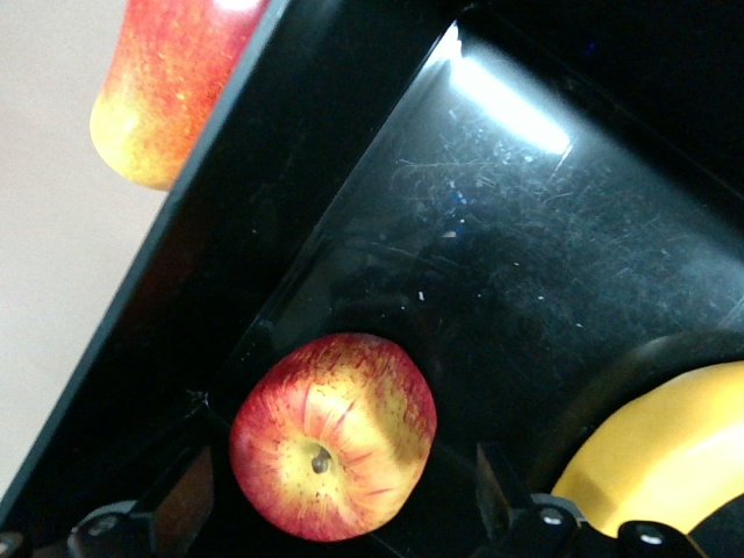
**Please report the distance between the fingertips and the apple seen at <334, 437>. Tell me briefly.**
The apple seen at <334, 437> lies roughly 26 millimeters from the fingertips.

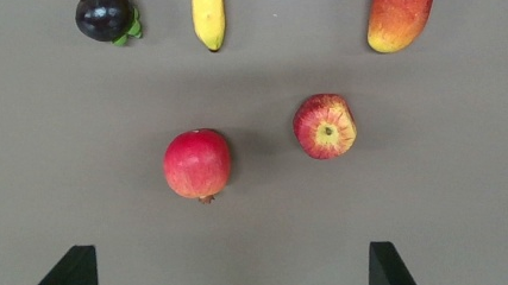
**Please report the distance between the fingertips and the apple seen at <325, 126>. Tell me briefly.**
The apple seen at <325, 126> lies roughly 337 millimeters from the fingertips.

